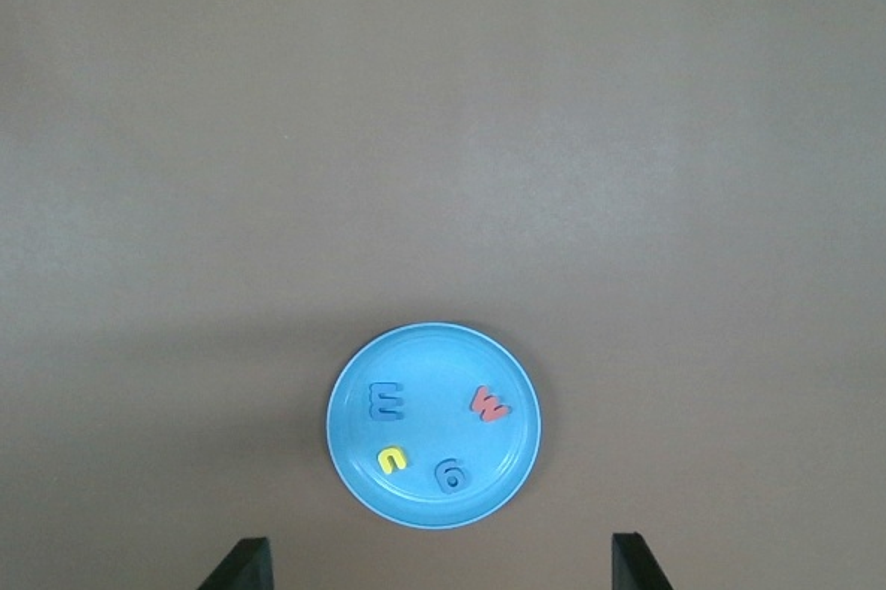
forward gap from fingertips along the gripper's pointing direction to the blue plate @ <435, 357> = 15.1 inches.
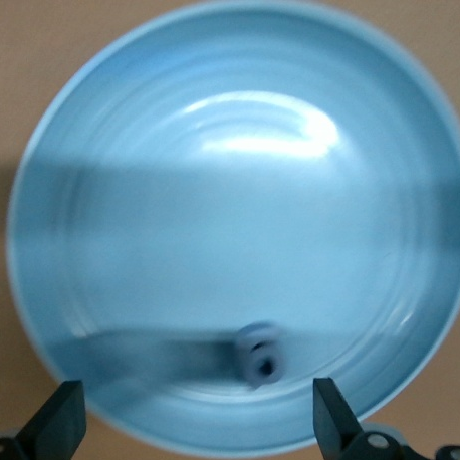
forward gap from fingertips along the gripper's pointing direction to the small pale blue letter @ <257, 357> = 1.0 inches.
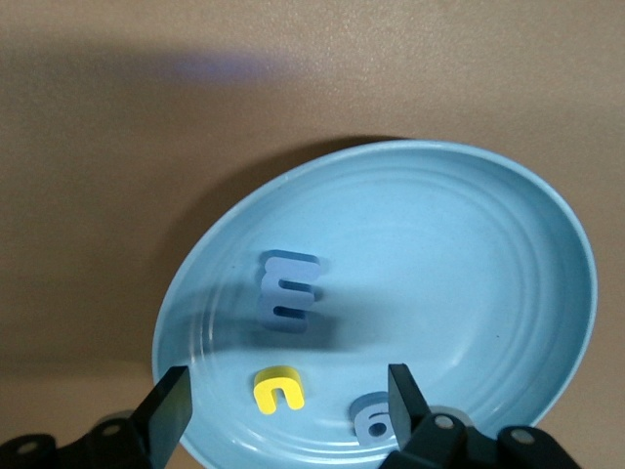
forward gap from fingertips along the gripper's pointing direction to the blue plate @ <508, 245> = 0.6 inches.
